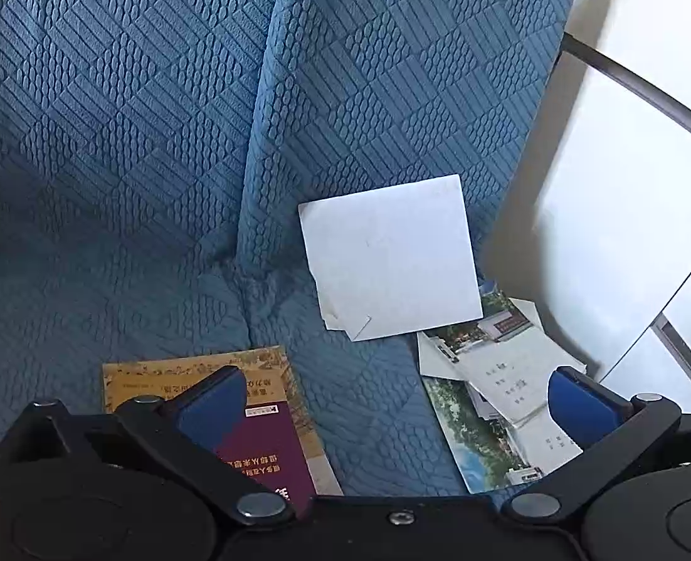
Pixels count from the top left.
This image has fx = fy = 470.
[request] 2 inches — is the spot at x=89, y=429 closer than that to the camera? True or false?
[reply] False
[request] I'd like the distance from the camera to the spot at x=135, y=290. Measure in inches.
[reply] It's about 19.9 inches away.
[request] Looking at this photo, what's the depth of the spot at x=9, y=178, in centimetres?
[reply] Roughly 43.9 centimetres.
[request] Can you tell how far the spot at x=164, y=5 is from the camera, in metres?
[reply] Looks like 0.385 metres.
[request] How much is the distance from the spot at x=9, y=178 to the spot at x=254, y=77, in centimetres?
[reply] About 32.0 centimetres.
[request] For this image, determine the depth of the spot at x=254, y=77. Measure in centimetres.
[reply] 45.0 centimetres, roughly.
